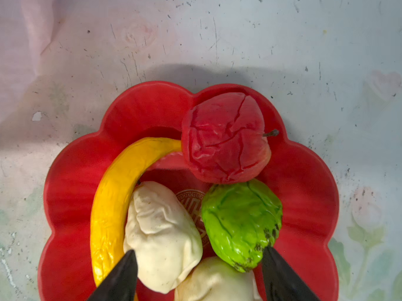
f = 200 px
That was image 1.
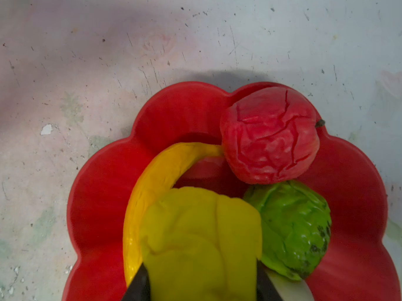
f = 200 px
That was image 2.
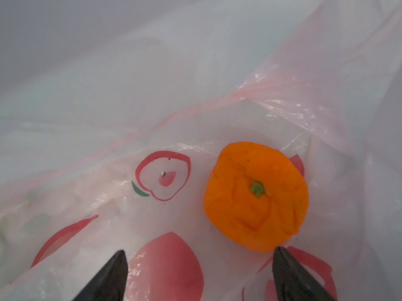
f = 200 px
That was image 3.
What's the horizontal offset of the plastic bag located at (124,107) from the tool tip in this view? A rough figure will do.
Just about 8 centimeters left.
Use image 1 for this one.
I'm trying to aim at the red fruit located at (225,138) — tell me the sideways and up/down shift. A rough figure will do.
Adjust 2 centimeters right and 3 centimeters up.
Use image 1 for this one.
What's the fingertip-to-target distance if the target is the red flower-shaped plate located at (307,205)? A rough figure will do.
Something like 13 centimeters.
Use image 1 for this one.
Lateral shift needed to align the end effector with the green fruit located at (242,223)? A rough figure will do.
Close to 4 centimeters right.
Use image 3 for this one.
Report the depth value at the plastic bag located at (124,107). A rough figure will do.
Roughly 21 centimeters.
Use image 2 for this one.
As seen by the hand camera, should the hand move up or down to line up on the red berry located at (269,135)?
Go up to aim at the red berry located at (269,135).
